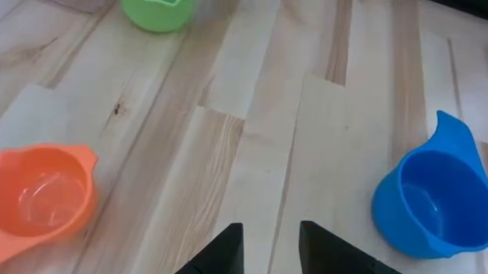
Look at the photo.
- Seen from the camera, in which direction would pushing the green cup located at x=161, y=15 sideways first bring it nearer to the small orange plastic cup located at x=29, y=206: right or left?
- Left.
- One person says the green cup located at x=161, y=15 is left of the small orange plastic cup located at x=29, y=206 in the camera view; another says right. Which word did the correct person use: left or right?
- Right.
